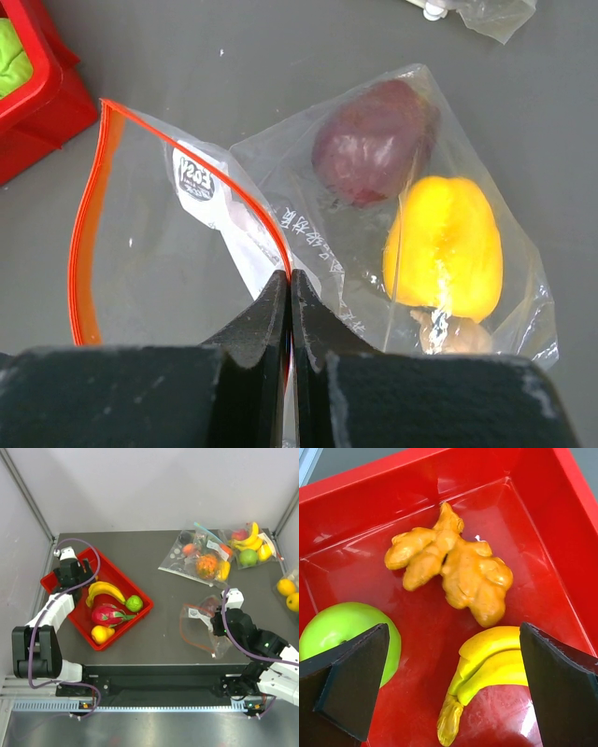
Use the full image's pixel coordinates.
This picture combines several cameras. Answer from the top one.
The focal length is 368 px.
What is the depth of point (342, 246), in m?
0.28
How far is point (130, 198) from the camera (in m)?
0.32
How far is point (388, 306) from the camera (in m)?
0.27
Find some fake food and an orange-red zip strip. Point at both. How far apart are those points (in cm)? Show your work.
Fake food: at (411, 206), depth ~ 23.7 cm
Orange-red zip strip: at (87, 215), depth ~ 32.4 cm
Difference across the image ~ 26.2 cm
Depth difference = 32.4 - 23.7 = 8.7 cm
Straight-line distance = sqrt(difference across the image**2 + depth difference**2) = sqrt(26.2**2 + 8.7**2) = 27.6 cm
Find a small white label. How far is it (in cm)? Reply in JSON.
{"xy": [195, 177], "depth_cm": 17.1}
